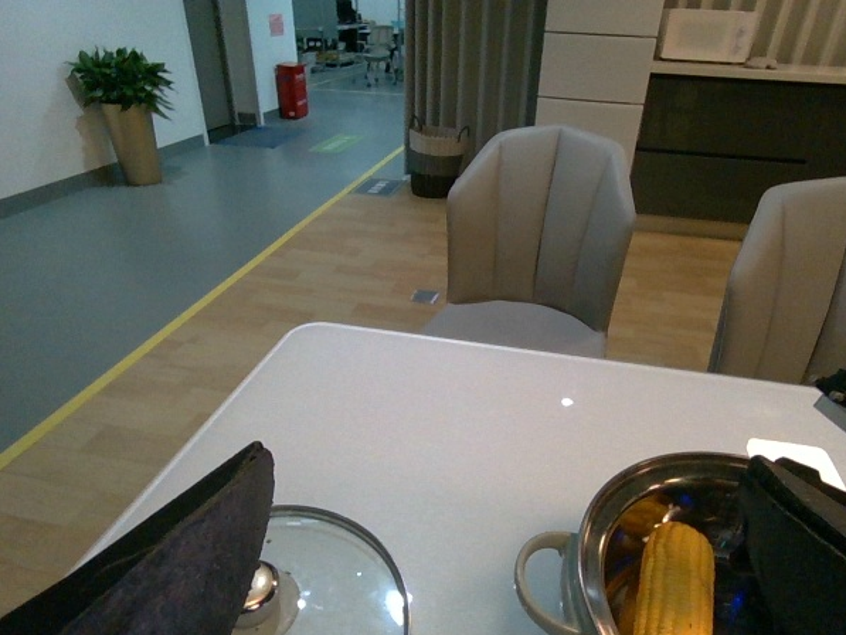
How far is the pot located at 595,546 displaced sideways from the gripper fingers? No need to be exact. Answer: right 82 mm
Give the along-axis distance from the fingertip plane to the lid located at 333,596. No need to be exact. Answer: roughly 223 mm
Is the corn located at 673,603 beyond where the jaws end up after a 93 mm advance along their pointing direction? Answer: yes
